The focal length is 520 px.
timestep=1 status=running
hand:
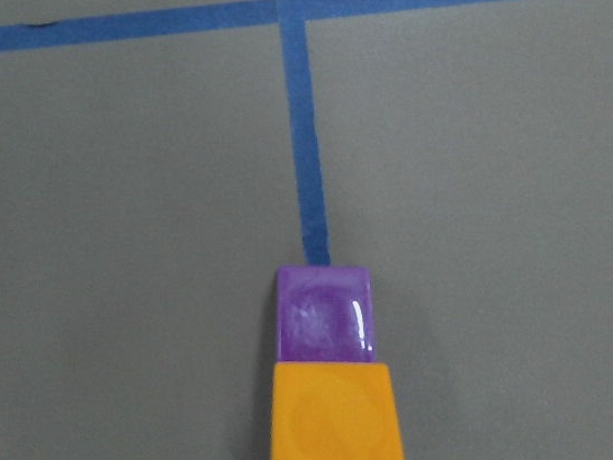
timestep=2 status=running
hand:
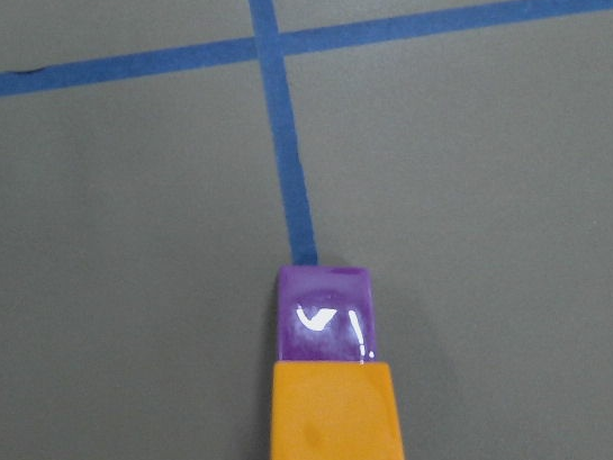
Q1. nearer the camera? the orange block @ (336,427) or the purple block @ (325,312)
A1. the orange block

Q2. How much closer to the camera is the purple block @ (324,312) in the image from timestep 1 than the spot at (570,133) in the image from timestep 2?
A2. 1.6 inches

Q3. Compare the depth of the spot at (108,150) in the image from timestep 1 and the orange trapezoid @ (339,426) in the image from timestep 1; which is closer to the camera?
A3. the orange trapezoid @ (339,426) in the image from timestep 1

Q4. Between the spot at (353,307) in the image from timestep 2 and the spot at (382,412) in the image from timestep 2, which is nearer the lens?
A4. the spot at (382,412) in the image from timestep 2

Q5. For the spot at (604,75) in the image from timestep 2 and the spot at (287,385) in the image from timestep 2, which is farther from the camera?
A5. the spot at (604,75) in the image from timestep 2

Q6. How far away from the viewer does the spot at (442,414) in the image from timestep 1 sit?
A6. ~7.8 inches

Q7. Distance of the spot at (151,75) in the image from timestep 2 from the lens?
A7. ~8.1 inches

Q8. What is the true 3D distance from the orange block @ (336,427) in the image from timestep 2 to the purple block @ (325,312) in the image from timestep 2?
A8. ~1.7 inches

